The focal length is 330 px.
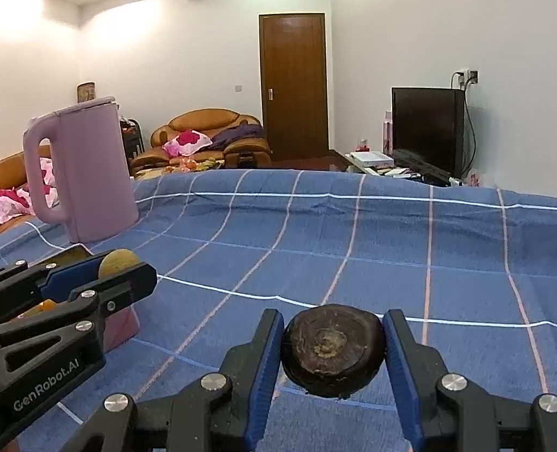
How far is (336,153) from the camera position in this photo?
4.416 m

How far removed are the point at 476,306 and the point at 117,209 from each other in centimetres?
51.1

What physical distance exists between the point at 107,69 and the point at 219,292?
4.737m

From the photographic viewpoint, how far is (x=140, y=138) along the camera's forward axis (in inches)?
156.00

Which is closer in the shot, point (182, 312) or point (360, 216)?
point (182, 312)

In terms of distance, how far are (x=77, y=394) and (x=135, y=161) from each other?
3.582m

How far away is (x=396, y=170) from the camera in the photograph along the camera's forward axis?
6.202ft

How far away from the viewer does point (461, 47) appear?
136.7 centimetres

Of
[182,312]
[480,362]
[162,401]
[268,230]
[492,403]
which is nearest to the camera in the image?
[492,403]

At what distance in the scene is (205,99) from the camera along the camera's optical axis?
4090 millimetres

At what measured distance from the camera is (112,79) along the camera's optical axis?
383.7 centimetres

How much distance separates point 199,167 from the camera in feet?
7.709

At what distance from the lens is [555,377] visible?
5.87 inches

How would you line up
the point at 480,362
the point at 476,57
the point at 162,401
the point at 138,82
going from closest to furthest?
the point at 162,401 < the point at 480,362 < the point at 476,57 < the point at 138,82

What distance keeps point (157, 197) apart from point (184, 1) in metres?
4.375

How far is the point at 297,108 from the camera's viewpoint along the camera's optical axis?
14.013ft

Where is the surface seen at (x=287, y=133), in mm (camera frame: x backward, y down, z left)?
(-4372, -1244, -96)

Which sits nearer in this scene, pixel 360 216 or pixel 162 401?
pixel 162 401

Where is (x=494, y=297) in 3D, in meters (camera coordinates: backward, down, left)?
(-0.251, 0.066, -0.194)

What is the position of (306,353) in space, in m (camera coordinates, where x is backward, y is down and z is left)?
(-0.105, 0.043, -0.008)

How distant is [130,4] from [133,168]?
2459 millimetres

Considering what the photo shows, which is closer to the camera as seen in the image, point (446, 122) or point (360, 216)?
point (360, 216)

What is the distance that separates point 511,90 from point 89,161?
1504mm
